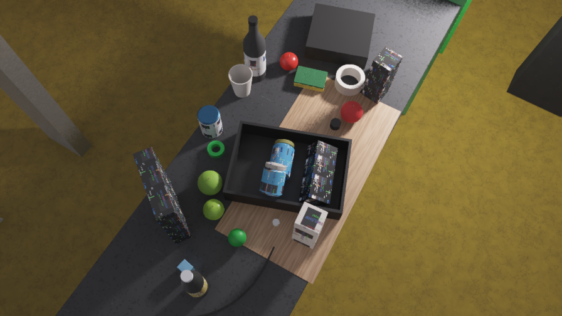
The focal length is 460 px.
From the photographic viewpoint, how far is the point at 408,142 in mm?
2618

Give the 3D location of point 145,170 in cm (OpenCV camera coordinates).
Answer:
(-36.8, 3.3, 125.7)

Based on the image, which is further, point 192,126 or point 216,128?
point 192,126

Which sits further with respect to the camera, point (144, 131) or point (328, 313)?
point (144, 131)

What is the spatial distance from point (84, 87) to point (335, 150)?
1.840 meters

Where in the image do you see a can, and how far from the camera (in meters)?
(209, 121), 1.511 meters

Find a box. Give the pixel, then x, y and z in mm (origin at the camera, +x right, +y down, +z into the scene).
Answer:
(339, 36), at (217, -452, 1710)

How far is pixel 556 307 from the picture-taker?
226.5cm

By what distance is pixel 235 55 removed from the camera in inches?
111.64

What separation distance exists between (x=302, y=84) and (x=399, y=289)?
1.212m

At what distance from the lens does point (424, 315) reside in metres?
2.239

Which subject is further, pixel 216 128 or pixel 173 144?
pixel 173 144

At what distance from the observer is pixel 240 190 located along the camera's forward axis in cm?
152.8

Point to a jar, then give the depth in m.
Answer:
[283,154], 1.503 m

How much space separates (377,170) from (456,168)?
44.4 cm

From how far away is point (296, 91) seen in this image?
1691 mm

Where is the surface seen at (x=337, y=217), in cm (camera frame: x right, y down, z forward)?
(18.1, 19.1, 147.4)

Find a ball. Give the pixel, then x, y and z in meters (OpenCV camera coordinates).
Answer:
[237,237], at (-0.133, 0.242, 1.410)

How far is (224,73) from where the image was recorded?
2.780 metres

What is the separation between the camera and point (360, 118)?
161.2cm

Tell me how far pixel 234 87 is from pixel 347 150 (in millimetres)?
446
